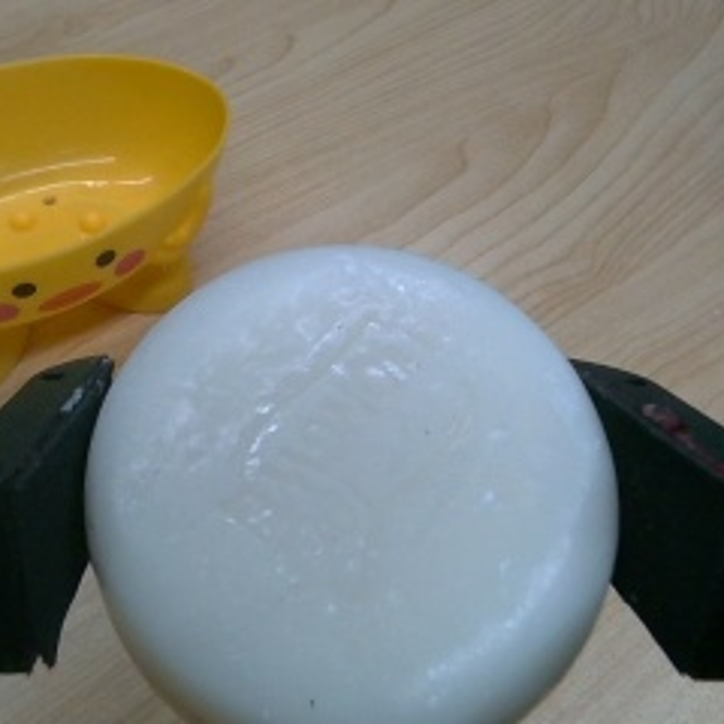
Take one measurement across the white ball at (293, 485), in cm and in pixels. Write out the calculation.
Physical span: about 6.1 cm
Endpoints: (88, 485), (613, 485)
Span in pixels = 613 - 88 = 525 px
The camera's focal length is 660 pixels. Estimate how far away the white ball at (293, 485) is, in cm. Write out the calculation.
Distance from the camera = focal length * physical span / span in pixels = 660 * 6.1 / 525 = 7.7 cm
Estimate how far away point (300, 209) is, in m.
0.243
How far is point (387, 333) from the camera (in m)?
0.078
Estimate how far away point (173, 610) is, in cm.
6.9
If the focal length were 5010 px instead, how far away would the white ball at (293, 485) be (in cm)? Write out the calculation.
Distance from the camera = focal length * physical span / span in pixels = 5010 * 6.1 / 525 = 58.2 cm
